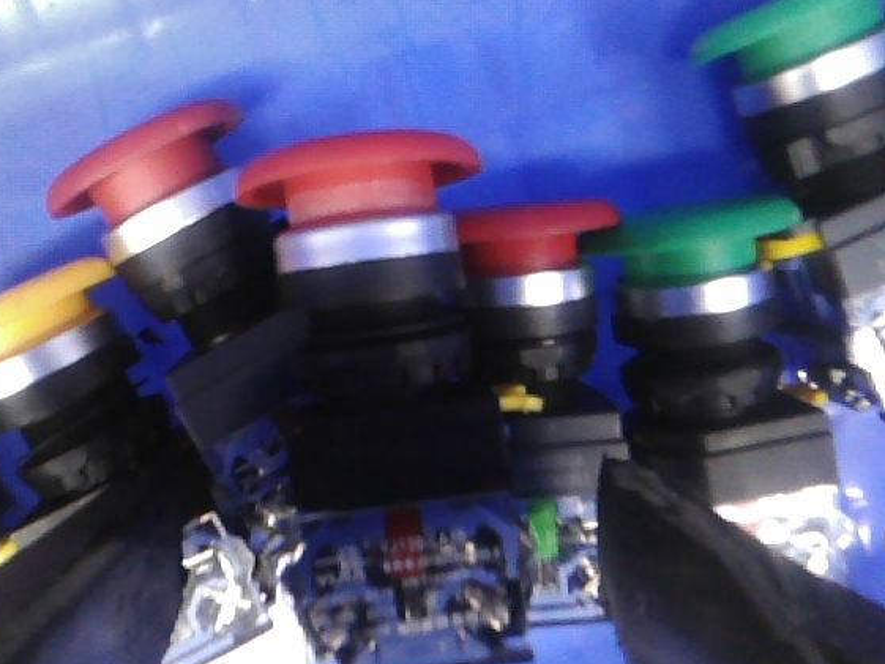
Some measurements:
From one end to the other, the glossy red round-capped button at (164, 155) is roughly 4 cm.
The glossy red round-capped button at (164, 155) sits 13 cm from the camera.
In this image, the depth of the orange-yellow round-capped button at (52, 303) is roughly 13 cm.
